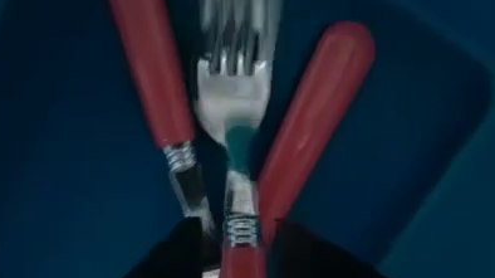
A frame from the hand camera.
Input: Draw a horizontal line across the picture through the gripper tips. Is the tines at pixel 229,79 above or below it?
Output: above
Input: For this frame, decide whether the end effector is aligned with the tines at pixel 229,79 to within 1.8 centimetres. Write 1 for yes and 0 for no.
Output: 0
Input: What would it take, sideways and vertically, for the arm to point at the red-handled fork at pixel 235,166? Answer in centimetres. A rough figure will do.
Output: 0 centimetres left, 1 centimetre up
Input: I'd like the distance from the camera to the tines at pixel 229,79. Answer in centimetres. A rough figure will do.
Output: 13 centimetres
